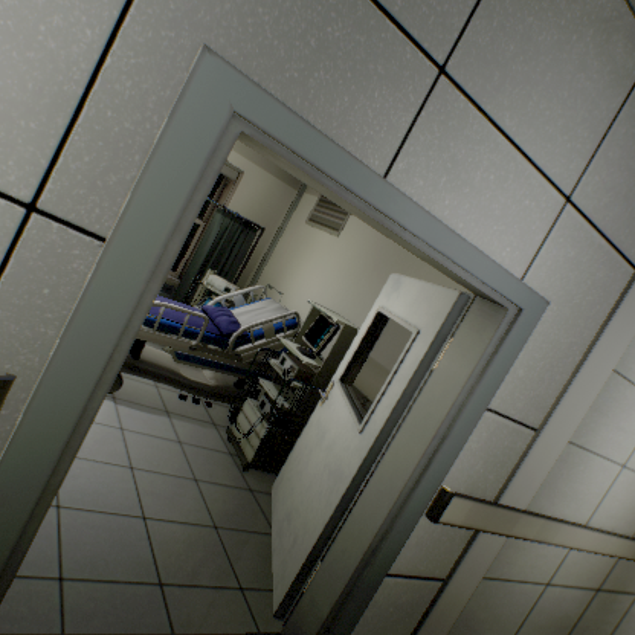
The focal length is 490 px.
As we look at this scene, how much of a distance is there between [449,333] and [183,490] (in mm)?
2156

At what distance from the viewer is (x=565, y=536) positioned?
324 cm

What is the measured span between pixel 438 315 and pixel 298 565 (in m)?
1.57

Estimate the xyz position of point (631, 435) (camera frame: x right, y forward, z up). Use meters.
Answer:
(2.04, 3.27, -0.77)

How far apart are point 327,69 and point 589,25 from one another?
1.16 metres

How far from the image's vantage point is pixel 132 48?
122cm

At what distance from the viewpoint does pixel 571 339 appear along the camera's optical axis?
102 inches

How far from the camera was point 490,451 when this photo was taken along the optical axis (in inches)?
102

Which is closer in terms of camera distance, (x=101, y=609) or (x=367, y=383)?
(x=101, y=609)

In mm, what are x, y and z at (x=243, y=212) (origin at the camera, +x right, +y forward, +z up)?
(-1033, 6713, 1451)

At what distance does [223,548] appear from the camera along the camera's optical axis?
3044 millimetres

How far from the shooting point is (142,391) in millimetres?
4553

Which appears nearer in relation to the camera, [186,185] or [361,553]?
[186,185]

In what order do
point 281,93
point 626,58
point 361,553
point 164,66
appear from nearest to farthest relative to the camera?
point 164,66
point 281,93
point 626,58
point 361,553

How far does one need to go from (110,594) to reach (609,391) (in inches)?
115

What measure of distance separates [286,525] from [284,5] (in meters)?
2.92

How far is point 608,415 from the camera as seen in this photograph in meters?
3.03

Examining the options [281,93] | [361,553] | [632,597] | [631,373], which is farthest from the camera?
[632,597]

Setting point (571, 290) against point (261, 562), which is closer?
point (571, 290)

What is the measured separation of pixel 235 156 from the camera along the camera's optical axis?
6.40 meters

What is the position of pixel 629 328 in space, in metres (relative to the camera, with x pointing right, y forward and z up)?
(1.72, 2.75, -0.06)

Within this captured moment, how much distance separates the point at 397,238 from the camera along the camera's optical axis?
75.2 inches

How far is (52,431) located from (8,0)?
1.12 m
